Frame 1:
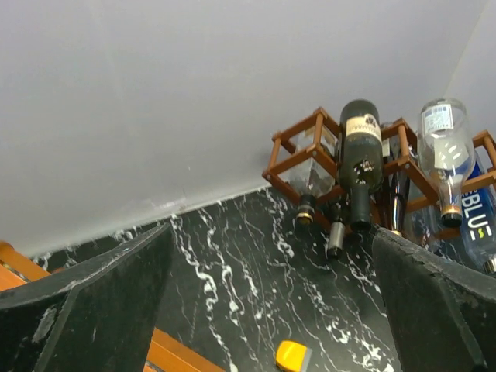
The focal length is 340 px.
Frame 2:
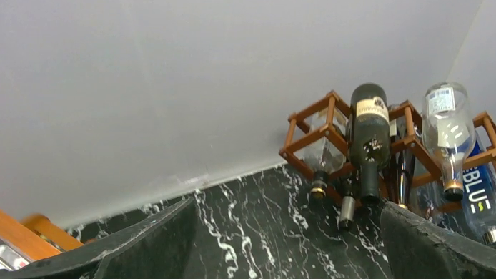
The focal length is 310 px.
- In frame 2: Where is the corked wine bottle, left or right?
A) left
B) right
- B
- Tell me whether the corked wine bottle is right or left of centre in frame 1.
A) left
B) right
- B
